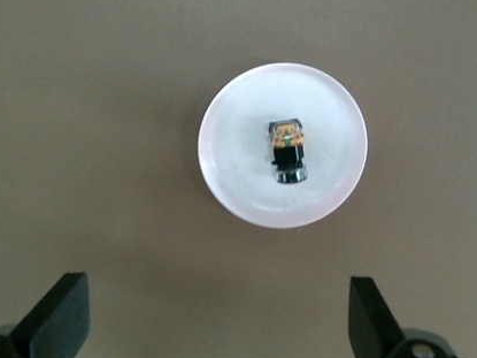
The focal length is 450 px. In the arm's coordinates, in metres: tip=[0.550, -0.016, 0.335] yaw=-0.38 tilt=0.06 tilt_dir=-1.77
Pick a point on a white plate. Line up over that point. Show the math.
White plate: at (268, 93)
Spot straight below the gripper: (236, 127)
Gap right in the picture ~ 0.035 m
Gap up in the picture ~ 0.037 m
Picture right, in the arm's axes = (cos(yaw), sin(yaw)) = (cos(-0.38), sin(-0.38)) = (0.929, -0.371)
Picture up, in the arm's axes = (-sin(yaw), cos(yaw)) = (0.371, 0.929)
Move = gap right * picture right + gap up * picture up = 0.035 * (0.929, -0.371) + 0.037 * (0.371, 0.929) = (0.046, 0.021) m
Goal = tip + move = (0.550, -0.016) + (0.046, 0.021) = (0.596, 0.005) m
Length of the move = sqrt(0.046**2 + 0.021**2) = 0.051 m
Lined up before the move (within 0.02 m)? 0.051 >= 0.02, so no
